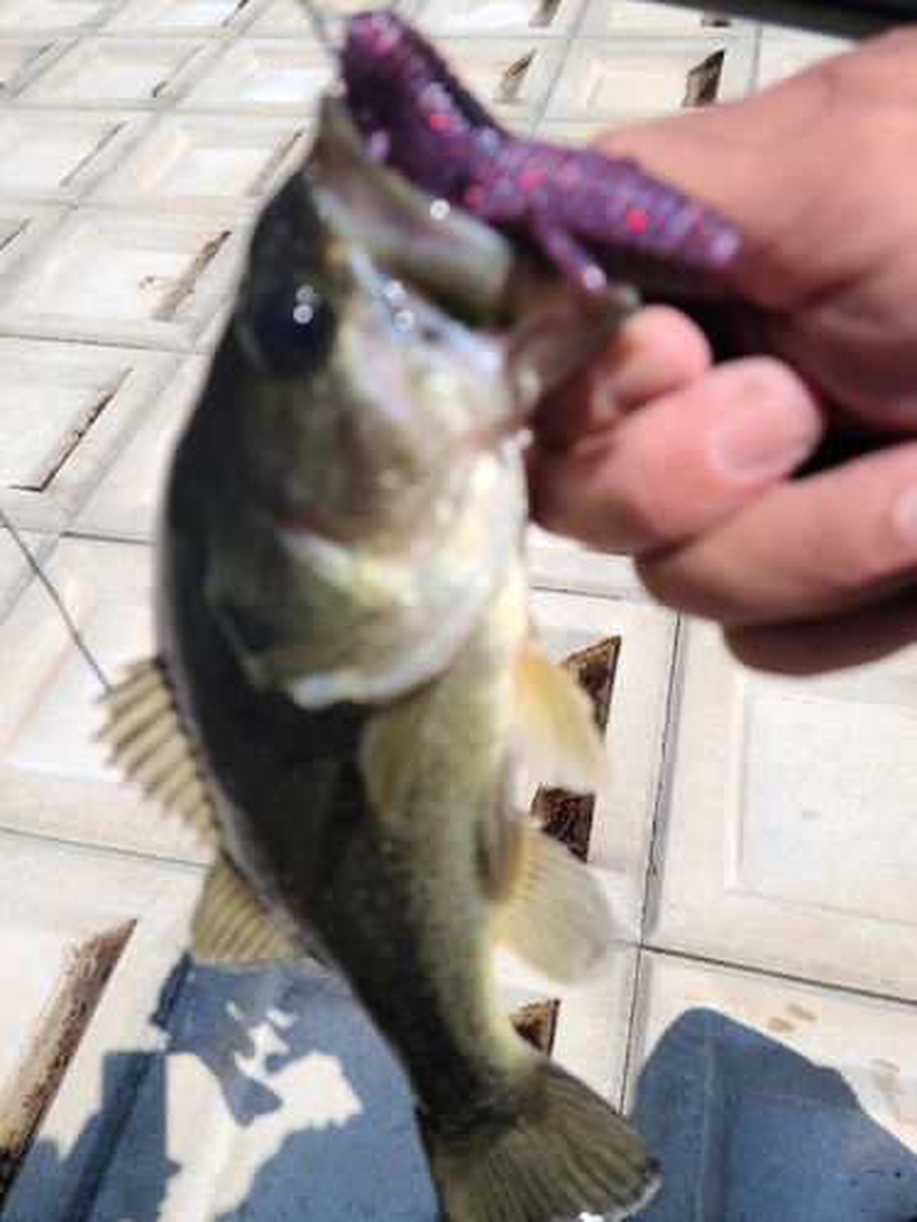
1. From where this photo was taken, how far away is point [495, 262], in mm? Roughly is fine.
Point [495, 262] lies at roughly 232 millimetres from the camera.
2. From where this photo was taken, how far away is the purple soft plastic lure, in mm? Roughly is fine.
The purple soft plastic lure lies at roughly 232 millimetres from the camera.
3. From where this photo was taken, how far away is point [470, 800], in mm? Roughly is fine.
Point [470, 800] lies at roughly 285 millimetres from the camera.
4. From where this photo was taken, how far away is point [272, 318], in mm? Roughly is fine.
Point [272, 318] lies at roughly 246 millimetres from the camera.
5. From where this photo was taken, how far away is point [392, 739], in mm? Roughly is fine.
Point [392, 739] lies at roughly 267 millimetres from the camera.
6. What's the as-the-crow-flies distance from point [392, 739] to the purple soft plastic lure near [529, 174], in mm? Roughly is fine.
The purple soft plastic lure near [529, 174] lies at a distance from point [392, 739] of about 98 millimetres.
